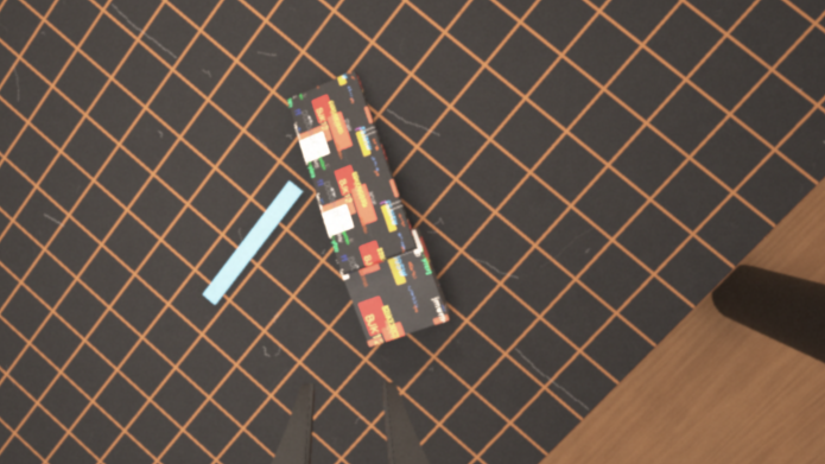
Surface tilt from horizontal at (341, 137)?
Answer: 15 deg
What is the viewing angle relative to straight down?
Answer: 6 deg
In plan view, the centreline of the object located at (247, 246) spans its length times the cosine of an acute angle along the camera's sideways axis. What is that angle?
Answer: 51 deg
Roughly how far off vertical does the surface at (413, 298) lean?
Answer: 90 deg
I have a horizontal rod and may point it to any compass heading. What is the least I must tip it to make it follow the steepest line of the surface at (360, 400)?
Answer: 0 deg
